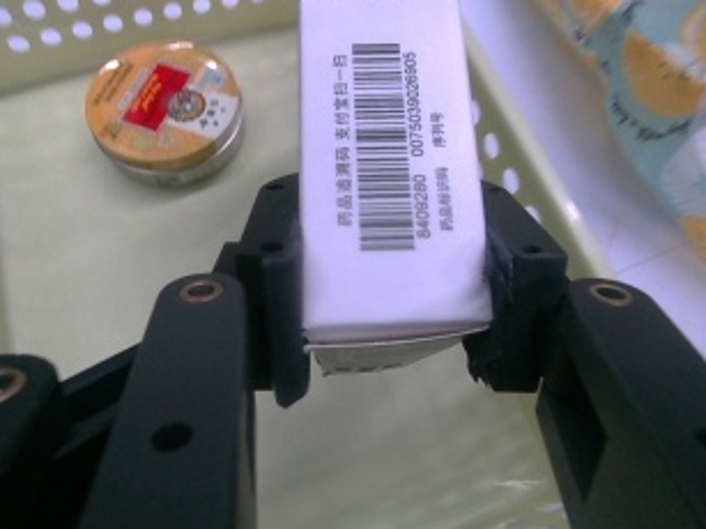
Prompt: Estimate depth: the barcode at pixel (392, 162). (in mm)
Response: 101 mm

Prompt: What's the z-distance of the red label at pixel (152, 97) from the camera? (in mm)
Response: 226 mm

Prompt: Looking at this photo, is the spot at (665, 215) farther from the camera than the spot at (559, 392)? (yes/no)
Response: yes

Prompt: which is deeper the spot at (152, 28) or the spot at (24, 284)
Response: the spot at (152, 28)

